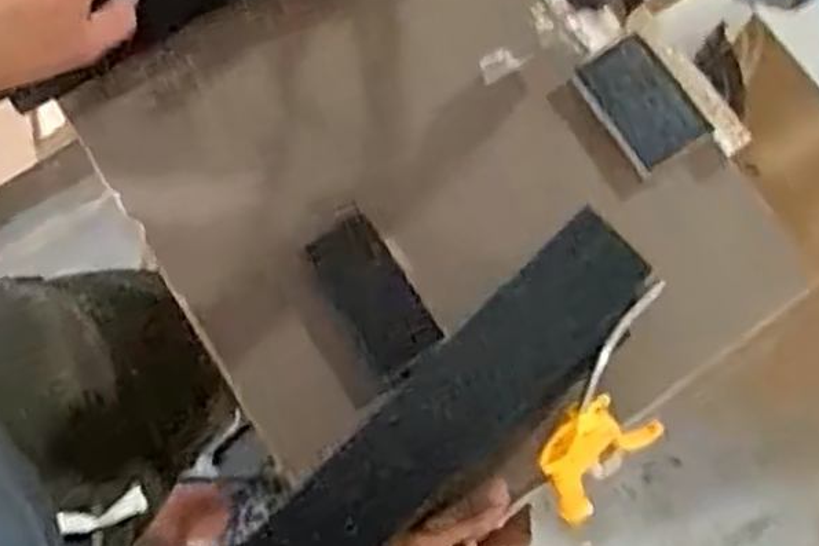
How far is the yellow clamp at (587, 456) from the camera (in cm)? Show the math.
Opposite edges: (658, 420), (566, 523)
True span ≈ 8.9 cm
Span in pixels = √((658 - 566)² + (523 - 420)²) = 138 px
Focal length ≈ 950 px
Depth = focal length · true span / span in pixels = 950 · 8.9 / 138 = 61.3 cm
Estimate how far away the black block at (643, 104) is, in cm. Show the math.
Opposite edges: (601, 51), (678, 154)
True span ≈ 9.3 cm
Span in pixels = √((678 - 601)² + (154 - 51)²) = 129 px
Depth = focal length · true span / span in pixels = 950 · 9.3 / 129 = 68.5 cm
